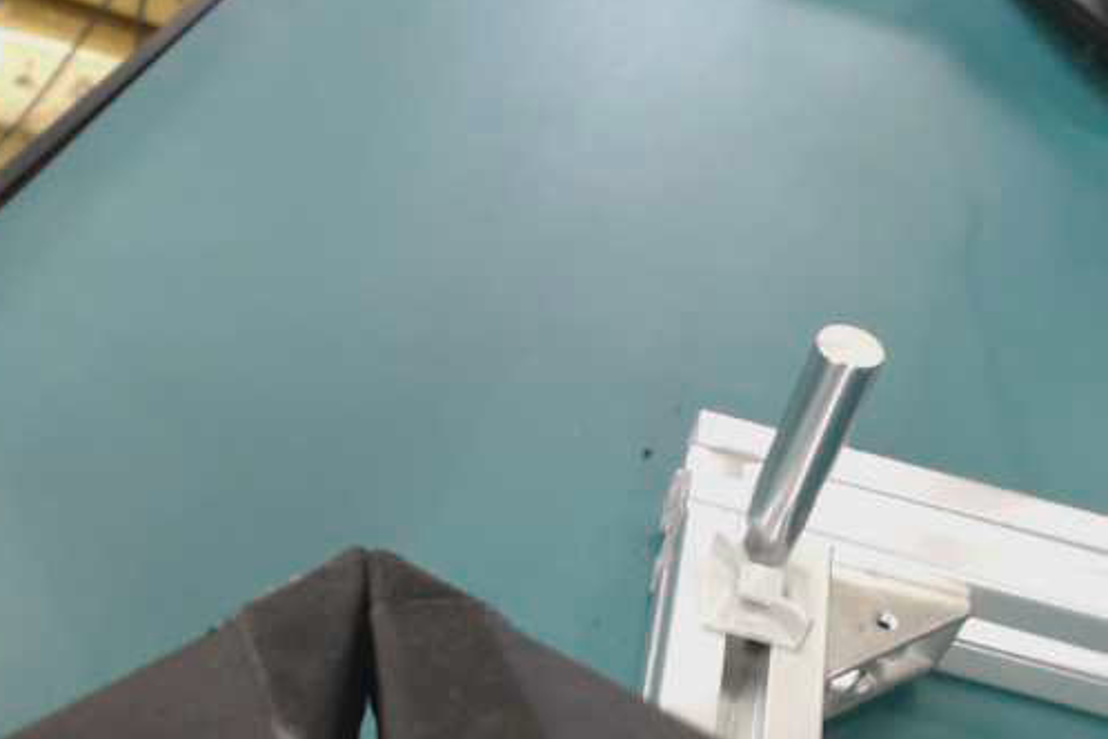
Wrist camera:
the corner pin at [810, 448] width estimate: 1 cm.
